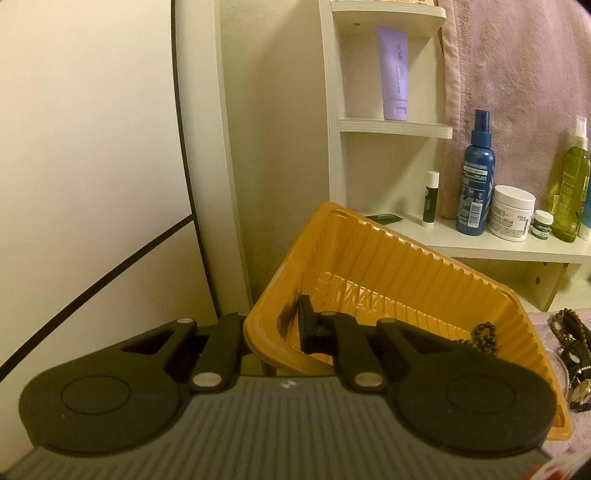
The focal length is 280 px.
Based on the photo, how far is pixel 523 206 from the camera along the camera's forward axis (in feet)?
0.810

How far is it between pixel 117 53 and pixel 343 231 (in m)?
0.329

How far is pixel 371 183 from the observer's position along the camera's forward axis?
0.366m

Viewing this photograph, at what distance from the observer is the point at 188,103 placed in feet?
1.121

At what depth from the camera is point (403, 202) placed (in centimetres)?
36.6

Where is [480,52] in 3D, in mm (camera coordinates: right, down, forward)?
(250, -234, 232)

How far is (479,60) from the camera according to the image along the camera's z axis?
0.782 feet

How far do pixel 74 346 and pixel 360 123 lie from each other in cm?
37.2

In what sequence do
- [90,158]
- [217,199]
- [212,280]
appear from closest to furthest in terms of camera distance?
[90,158], [217,199], [212,280]

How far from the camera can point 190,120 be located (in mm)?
352

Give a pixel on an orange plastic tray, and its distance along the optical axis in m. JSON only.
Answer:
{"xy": [399, 273], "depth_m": 0.273}

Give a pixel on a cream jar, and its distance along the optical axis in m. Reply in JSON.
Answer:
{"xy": [512, 214], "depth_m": 0.258}

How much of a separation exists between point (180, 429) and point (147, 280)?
316 mm

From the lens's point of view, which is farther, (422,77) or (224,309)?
(224,309)

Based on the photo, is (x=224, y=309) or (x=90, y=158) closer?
(x=90, y=158)

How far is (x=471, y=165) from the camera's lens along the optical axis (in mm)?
267

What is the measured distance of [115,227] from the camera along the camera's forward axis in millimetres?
264

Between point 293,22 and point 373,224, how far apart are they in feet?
0.940

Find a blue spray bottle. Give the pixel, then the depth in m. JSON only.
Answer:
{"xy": [475, 177], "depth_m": 0.268}

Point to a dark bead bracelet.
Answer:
(482, 338)

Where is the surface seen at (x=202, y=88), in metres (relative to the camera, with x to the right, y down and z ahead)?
(-0.119, -0.198, 0.330)

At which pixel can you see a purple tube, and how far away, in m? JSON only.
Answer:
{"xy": [393, 70], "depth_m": 0.245}
